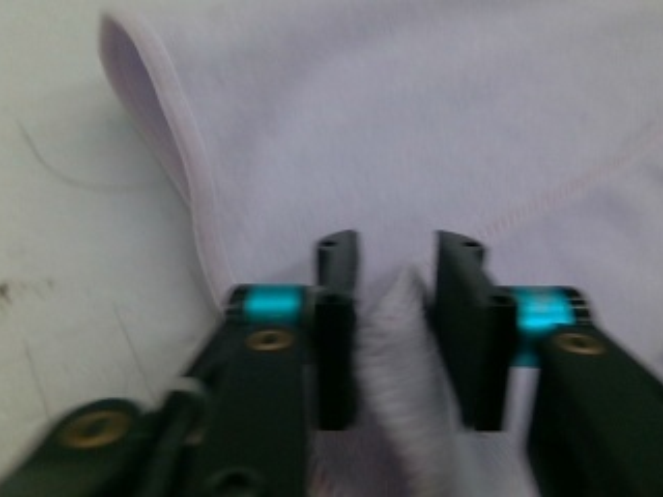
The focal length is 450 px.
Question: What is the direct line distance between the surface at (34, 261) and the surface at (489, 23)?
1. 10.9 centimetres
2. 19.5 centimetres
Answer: 2

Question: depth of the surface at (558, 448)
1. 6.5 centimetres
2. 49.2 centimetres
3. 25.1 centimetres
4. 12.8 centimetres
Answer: 1

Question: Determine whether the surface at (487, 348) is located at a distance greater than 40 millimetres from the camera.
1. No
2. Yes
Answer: 2

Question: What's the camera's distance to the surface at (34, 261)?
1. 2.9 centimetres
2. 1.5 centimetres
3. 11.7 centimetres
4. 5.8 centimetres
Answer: 3

